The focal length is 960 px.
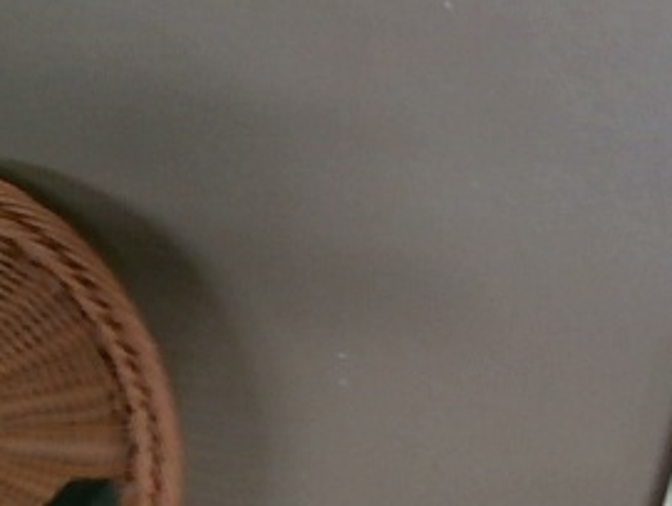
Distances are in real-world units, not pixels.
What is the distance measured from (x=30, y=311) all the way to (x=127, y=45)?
0.137m

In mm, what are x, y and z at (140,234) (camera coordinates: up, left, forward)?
(10, 96, 499)

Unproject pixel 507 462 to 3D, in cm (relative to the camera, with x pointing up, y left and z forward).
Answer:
(-10.8, -8.9, 49.7)

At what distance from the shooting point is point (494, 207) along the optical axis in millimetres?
474

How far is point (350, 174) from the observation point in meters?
0.480

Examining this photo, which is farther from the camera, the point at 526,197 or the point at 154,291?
the point at 154,291

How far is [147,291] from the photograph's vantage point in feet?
1.653

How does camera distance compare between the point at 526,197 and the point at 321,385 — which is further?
the point at 321,385

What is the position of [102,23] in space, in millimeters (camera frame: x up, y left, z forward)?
(113, 112, 483)

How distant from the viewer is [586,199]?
0.467 metres

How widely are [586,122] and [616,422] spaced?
155 millimetres

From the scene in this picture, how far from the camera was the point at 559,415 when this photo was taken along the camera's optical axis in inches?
19.24

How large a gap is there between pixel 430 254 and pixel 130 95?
0.548 feet

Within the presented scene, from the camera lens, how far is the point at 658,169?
1.509 feet

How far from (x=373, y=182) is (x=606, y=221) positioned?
11.8 centimetres

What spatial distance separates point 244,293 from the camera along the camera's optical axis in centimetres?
49.8

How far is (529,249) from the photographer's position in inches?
18.72

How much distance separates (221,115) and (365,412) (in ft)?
0.547

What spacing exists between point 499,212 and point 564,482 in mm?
145

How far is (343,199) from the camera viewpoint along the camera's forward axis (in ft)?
1.585
